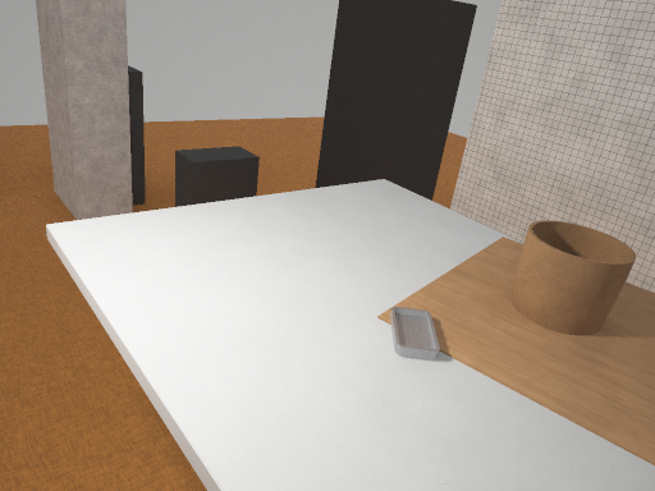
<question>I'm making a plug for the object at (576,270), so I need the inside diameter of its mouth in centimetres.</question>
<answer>13.1</answer>
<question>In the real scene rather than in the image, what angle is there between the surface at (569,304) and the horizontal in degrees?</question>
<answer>87</answer>
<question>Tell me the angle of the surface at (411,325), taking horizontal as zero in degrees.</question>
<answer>0</answer>
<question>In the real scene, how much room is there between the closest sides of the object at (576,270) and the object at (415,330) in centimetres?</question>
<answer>15.0</answer>
